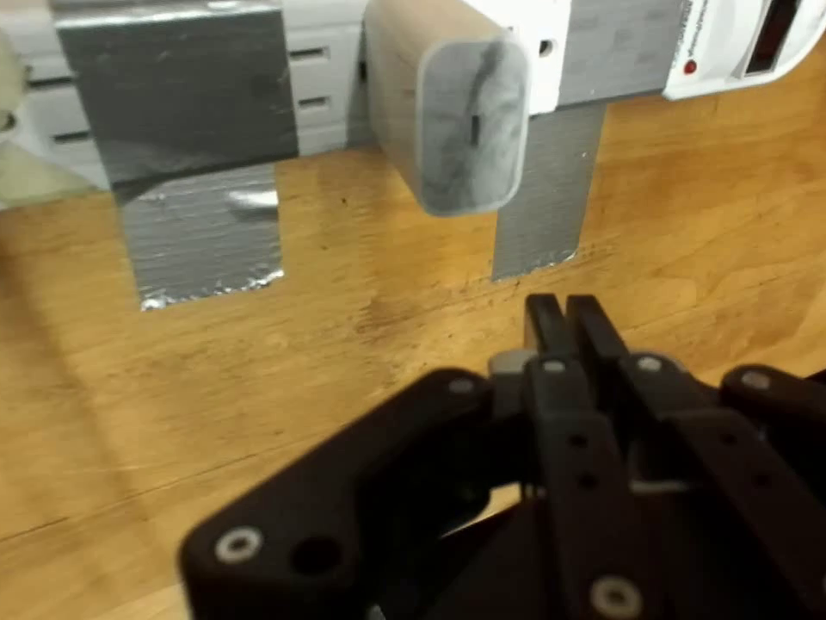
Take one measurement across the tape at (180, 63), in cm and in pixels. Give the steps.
Actual span ≈ 4.6 cm
Opposite edges: (99, 154), (294, 115)
Span in pixels = √((294 − 99)² + (154 − 115)²) = 199 px
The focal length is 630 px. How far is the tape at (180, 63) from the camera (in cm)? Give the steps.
Depth = focal length × actual span ÷ span in pixels = 630 × 4.6 ÷ 199 = 14.6 cm
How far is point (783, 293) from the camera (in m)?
0.439
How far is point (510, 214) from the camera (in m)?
0.266
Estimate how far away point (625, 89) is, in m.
0.216
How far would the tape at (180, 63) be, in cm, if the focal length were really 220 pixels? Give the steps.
Depth = focal length × actual span ÷ span in pixels = 220 × 4.6 ÷ 199 = 5.1 cm
